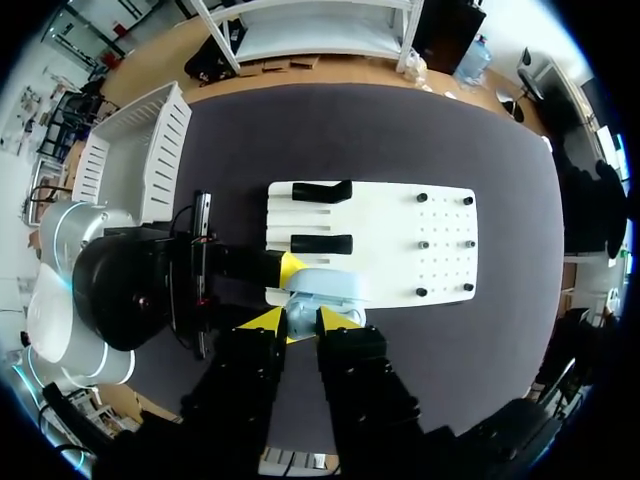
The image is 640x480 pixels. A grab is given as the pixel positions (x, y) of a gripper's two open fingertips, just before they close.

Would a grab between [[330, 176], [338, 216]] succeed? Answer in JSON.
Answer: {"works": true}

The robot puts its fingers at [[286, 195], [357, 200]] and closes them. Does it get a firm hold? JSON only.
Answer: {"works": true}

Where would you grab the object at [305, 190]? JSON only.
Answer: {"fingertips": [[321, 179], [321, 212]]}

